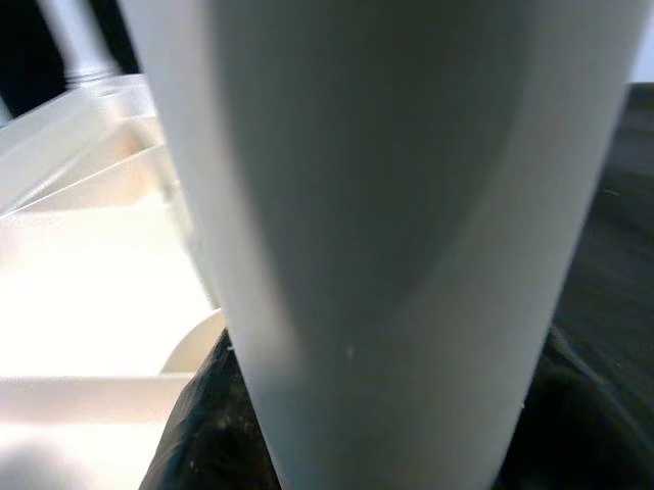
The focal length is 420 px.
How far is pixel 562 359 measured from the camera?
0.212 ft

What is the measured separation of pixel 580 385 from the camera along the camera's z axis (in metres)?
0.061

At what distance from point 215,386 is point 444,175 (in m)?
0.046

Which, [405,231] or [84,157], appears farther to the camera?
[84,157]

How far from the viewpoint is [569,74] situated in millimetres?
49

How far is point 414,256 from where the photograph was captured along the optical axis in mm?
53

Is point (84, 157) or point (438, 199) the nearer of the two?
point (438, 199)

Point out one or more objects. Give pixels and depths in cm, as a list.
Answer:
- leg (387,204): 5.1 cm

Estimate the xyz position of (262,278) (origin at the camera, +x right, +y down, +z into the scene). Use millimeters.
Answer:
(-10, 6, 61)

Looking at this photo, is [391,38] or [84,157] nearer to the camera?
[391,38]

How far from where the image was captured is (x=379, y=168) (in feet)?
0.162

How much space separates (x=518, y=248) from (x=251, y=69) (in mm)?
41

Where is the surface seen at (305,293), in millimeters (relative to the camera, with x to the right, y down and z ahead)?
(-3, 8, 59)

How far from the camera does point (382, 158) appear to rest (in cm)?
4.9

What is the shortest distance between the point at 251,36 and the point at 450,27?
0.071 ft

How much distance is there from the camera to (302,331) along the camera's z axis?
61 mm

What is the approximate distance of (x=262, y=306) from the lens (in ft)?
0.208
